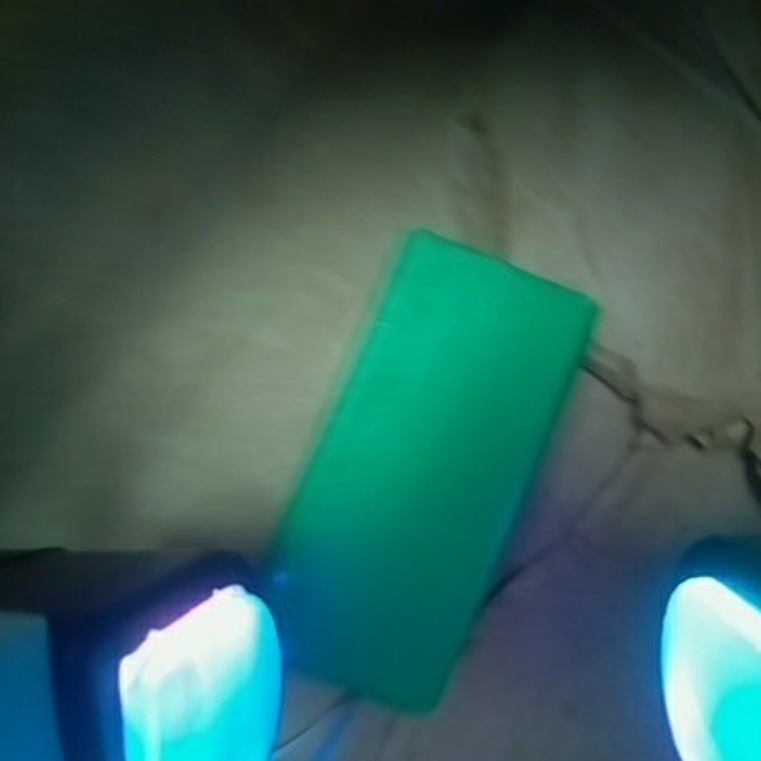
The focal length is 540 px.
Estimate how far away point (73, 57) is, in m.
0.087
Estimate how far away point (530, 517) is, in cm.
8.4
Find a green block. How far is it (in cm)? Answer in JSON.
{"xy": [425, 456], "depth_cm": 7.4}
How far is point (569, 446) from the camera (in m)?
0.085
